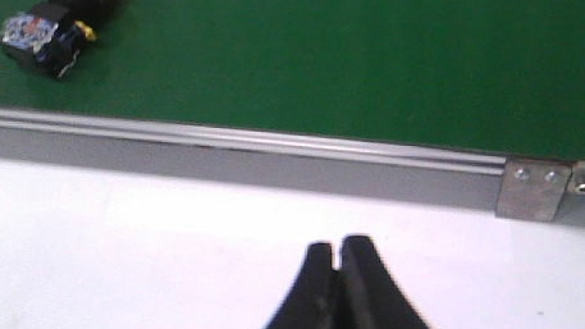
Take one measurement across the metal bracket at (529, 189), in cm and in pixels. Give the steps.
Real size ≈ 3.3 cm
Edges: (501, 186), (563, 193)
Size in the image = √((563 - 501)² + (193 - 186)²) = 62 px
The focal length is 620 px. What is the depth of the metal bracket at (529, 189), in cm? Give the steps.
Depth = focal length · real size / size in the image = 620 · 3.3 / 62 = 33.0 cm
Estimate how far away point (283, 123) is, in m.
0.354
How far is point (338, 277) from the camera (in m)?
0.098
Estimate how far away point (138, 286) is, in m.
0.377
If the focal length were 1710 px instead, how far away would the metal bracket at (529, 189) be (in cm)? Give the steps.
Depth = focal length · real size / size in the image = 1710 · 3.3 / 62 = 91.0 cm
